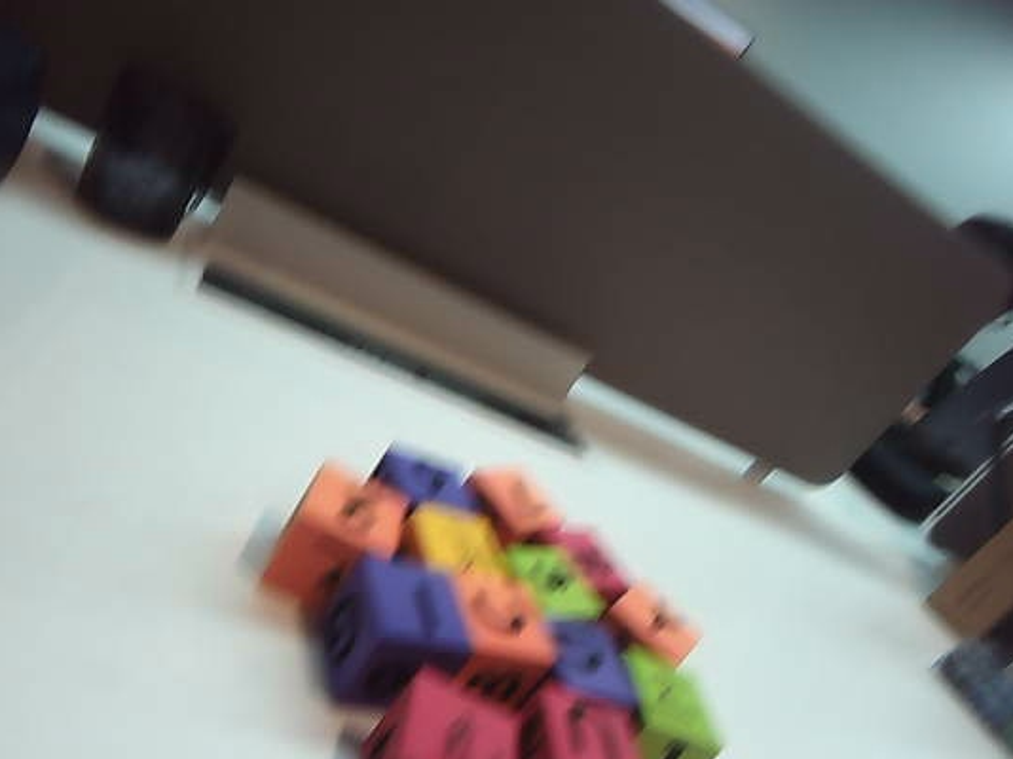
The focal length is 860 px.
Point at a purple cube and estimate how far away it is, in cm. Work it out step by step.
Position in the image: (393, 621)
Endpoints: (326, 645), (456, 603)
Size in the image = √((456 - 326)² + (645 - 603)²) = 137 px
Real size ≈ 6.4 cm
Distance = focal length × real size / size in the image = 860 × 6.4 / 137 = 40.2 cm
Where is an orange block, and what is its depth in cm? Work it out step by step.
Position in the image: (638, 615)
Endpoints: (621, 597), (685, 653)
Size in the image = √((685 - 621)² + (653 - 597)²) = 85 px
Real size ≈ 4.9 cm
Distance = focal length × real size / size in the image = 860 × 4.9 / 85 = 49.6 cm
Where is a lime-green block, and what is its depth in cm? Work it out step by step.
Position in the image: (554, 579)
Endpoints: (524, 545), (583, 619)
Size in the image = √((583 - 524)² + (619 - 545)²) = 95 px
Real size ≈ 5.4 cm
Distance = focal length × real size / size in the image = 860 × 5.4 / 95 = 48.9 cm
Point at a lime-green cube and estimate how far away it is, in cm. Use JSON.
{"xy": [680, 740], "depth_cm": 44.8}
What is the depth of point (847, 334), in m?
0.935
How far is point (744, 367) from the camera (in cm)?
94.0
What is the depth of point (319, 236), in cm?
72.5
